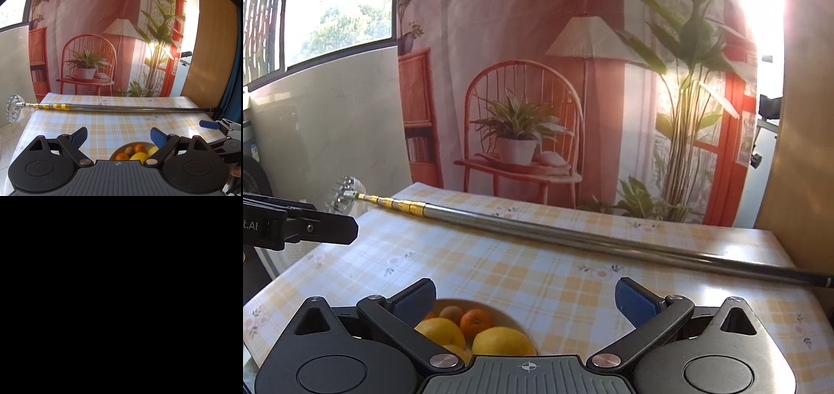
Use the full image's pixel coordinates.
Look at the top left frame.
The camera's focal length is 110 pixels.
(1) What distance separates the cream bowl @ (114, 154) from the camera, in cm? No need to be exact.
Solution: Looks like 27 centimetres.
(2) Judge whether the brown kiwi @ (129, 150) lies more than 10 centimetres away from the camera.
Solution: Yes.
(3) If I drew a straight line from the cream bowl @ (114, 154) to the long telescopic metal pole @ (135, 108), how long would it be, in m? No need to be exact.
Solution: Somewhere around 0.25 metres.
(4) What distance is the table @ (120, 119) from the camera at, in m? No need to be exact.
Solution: 0.44 metres from the camera.
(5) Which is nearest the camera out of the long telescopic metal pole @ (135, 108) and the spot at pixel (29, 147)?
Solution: Pretty sure it's the spot at pixel (29, 147).
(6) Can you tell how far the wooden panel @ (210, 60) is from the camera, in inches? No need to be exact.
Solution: Depth: 20 inches.
